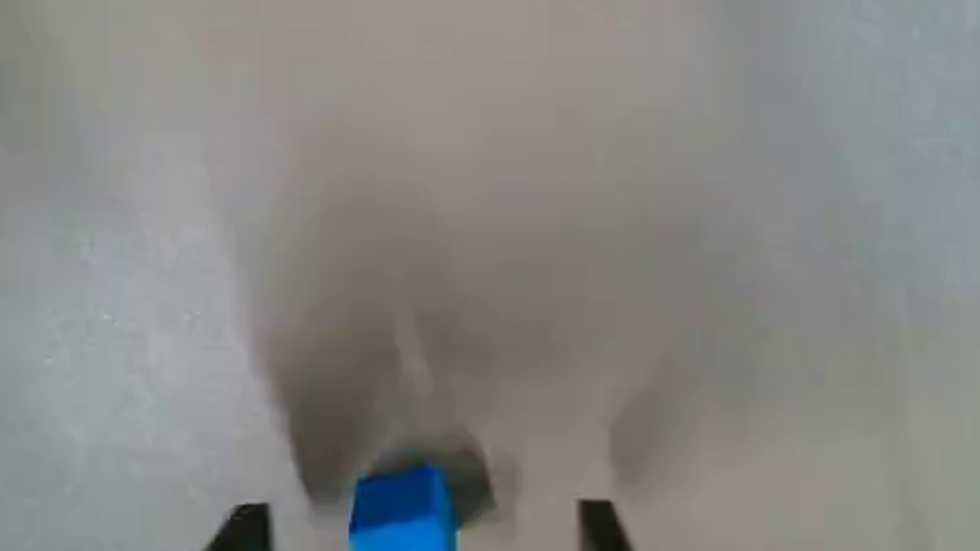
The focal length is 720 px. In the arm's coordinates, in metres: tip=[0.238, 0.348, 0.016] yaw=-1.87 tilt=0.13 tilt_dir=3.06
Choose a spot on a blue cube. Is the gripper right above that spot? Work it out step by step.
Blue cube: at (407, 531)
Where the gripper would land: (430, 521)
Error right in the image ≈ -0.004 m
Error up in the image ≈ 0.004 m
Image right, in the arm's axes = (cos(yaw), sin(yaw)) = (cos(-1.87), sin(-1.87)) = (-0.295, -0.956)
Image up, in the arm's axes = (-sin(yaw), cos(yaw)) = (0.956, -0.295)
Move = error right × image right + error up × image up = -0.004 × (-0.295, -0.956) + 0.004 × (0.956, -0.295) = (0.005, 0.003) m
Target = tip + move = (0.238, 0.348) + (0.005, 0.003) = (0.243, 0.351) m
Distance to move = √(0.005² + 0.003²) = 0.006 m
Lined up (within 0.02 m)? 0.006 < 0.02, so yes
